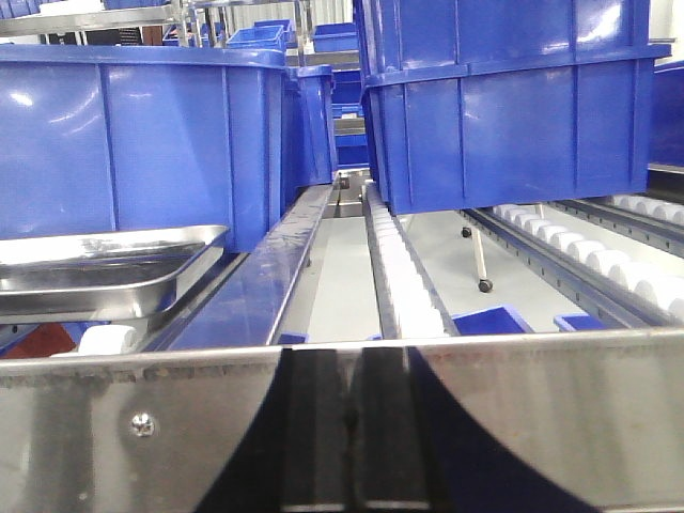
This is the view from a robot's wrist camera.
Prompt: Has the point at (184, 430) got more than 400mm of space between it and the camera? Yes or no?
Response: No.

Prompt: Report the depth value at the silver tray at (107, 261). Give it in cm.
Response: 43.7cm.

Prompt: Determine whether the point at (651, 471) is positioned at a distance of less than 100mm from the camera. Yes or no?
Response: No.

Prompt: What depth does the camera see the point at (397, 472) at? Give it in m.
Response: 0.075m.

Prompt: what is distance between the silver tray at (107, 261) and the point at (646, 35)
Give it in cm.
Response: 61.8cm.

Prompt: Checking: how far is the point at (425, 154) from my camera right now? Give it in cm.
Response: 66.1cm.

